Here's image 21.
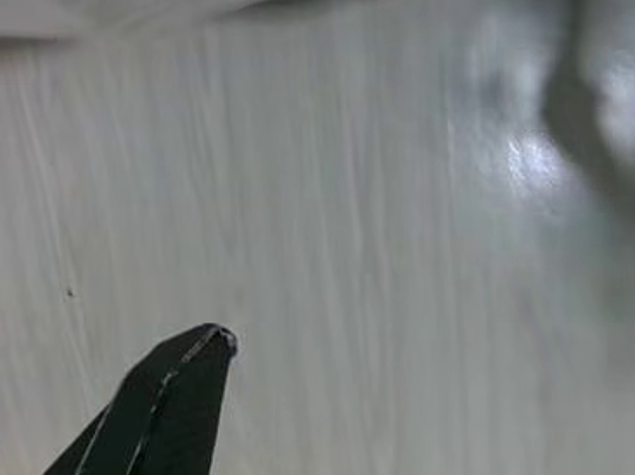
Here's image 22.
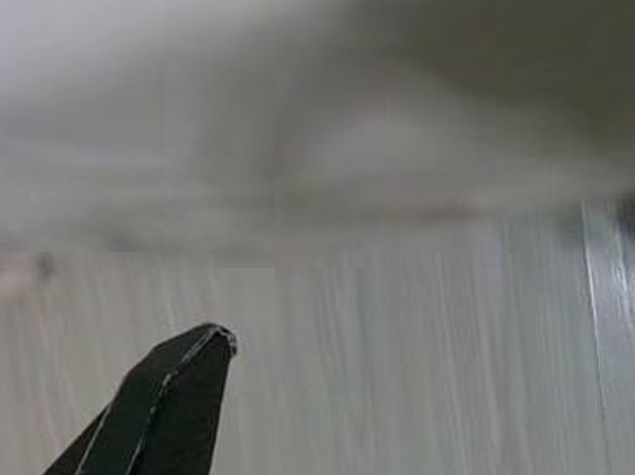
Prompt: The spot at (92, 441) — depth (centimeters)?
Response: roughly 8.2 centimetres

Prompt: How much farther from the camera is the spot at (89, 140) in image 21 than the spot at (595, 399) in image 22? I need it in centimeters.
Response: 19.2 centimetres

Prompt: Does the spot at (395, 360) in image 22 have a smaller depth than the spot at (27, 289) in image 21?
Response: yes

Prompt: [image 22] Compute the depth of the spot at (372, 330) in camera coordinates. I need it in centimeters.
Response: roughly 56.0 centimetres

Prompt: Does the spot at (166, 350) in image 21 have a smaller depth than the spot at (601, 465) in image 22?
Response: yes

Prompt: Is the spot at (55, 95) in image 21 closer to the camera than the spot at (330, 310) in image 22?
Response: no

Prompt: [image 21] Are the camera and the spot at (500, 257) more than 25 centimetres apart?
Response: yes

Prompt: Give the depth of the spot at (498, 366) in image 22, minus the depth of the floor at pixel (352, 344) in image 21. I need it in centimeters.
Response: -9.7 centimetres

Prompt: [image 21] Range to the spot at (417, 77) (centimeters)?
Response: roughly 54.4 centimetres

